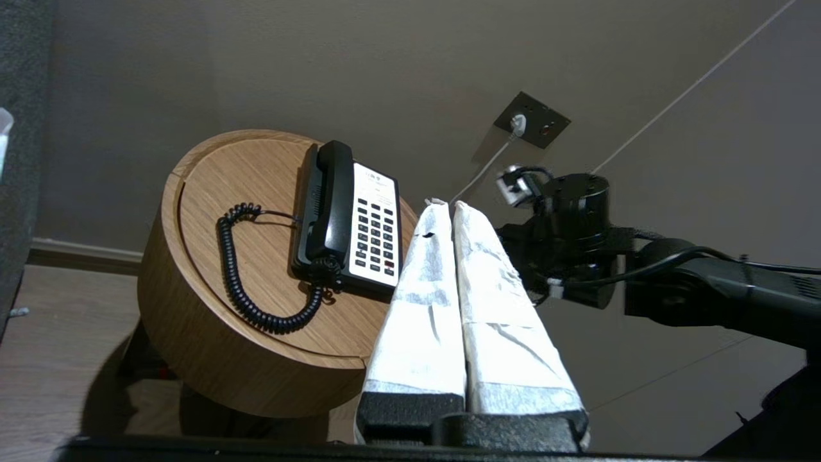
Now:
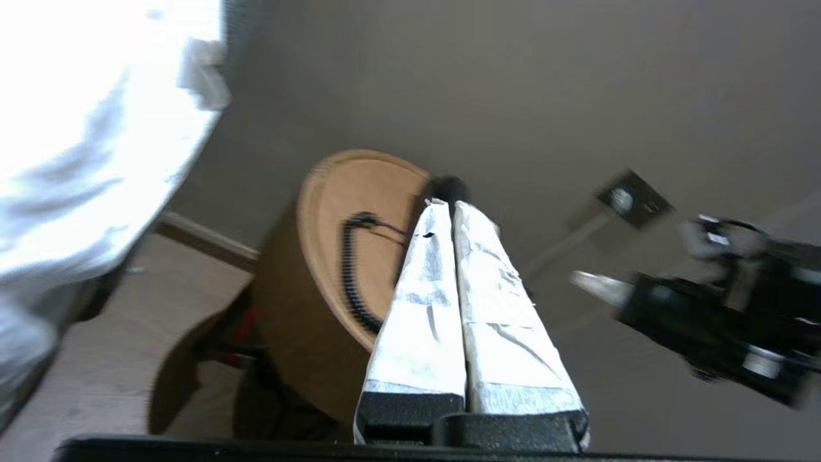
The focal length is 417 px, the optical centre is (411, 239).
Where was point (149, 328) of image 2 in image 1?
[58, 369]
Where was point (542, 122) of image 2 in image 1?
[421, 61]
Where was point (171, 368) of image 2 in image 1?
[98, 402]
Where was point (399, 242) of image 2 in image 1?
[290, 226]
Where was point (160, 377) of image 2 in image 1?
[87, 414]
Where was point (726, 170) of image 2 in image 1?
[608, 75]
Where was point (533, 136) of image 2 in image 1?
[417, 78]
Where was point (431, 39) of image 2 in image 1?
out of view
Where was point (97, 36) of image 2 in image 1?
out of view
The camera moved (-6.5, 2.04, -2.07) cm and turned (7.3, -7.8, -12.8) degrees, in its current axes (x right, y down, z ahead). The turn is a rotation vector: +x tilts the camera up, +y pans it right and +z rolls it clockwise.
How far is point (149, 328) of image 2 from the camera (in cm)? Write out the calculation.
Same point in image 1: (58, 369)
Lens distortion: small
Corrected for the turn = (58, 369) rotated by (-7.3, 7.8, 12.8) degrees = (112, 341)
Parallax in x = 112 - 149 = -37 px
Pixels from centre = 112 - 411 = -299 px
Depth = (focal length * move right - pixels from centre * move ahead) / parallax = (417 * (-6.5) - (-299) * (-2.07)) / (-37) = (-2710.5 - 618.93) / (-37) = -3329.43 / (-37) = 90.0 cm
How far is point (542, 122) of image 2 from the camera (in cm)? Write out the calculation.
Same point in image 1: (421, 61)
Lens distortion: small
Corrected for the turn = (421, 61) rotated by (-7.3, 7.8, 12.8) degrees = (509, 131)
Parallax in x = 509 - 542 = -33 px
Pixels from centre = 509 - 411 = 98 px
Depth = (focal length * move right - pixels from centre * move ahead) / parallax = (417 * (-6.5) - 98 * (-2.07)) / (-33) = (-2710.5 - (-202.86)) / (-33) = -2507.64 / (-33) = 76.0 cm
